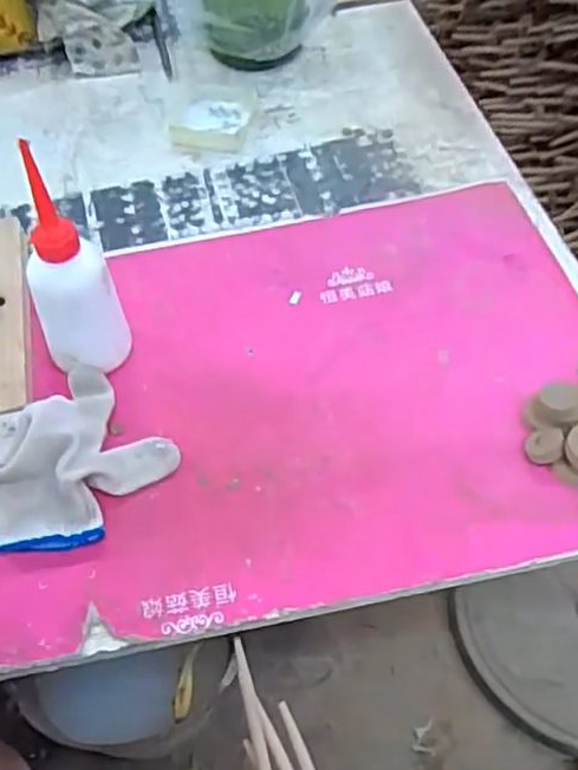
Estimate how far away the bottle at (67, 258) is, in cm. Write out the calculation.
Edge pixels: (22, 138), (99, 371)
True span ~ 17.1 cm
Apparent span = sqrt((99 - 22)**2 + (371 - 138)**2) = 245 px
Focal length ~ 730 px
Depth = focal length * true span / apparent span = 730 * 17.1 / 245 = 51.0 cm
